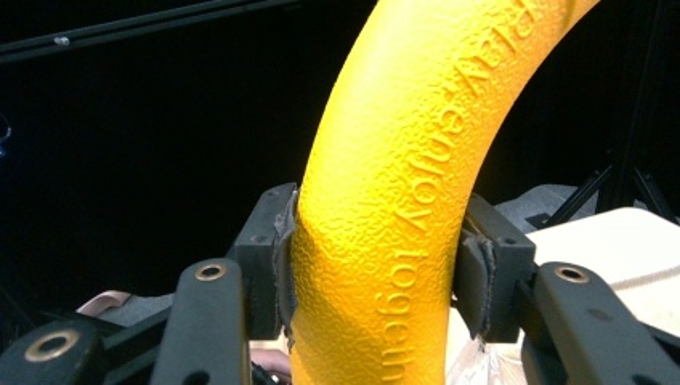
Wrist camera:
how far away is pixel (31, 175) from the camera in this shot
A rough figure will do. ~40 in.
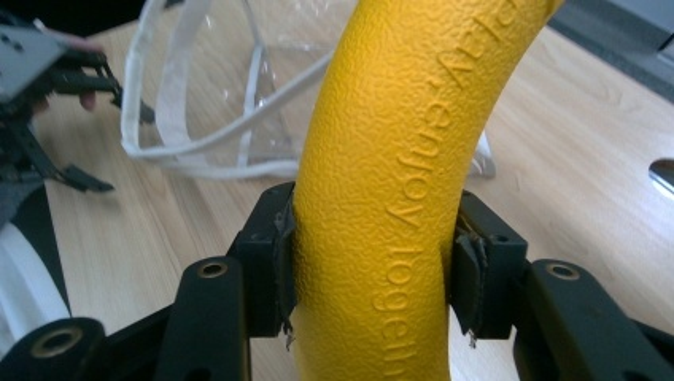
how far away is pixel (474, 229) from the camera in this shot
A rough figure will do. ~3 in.
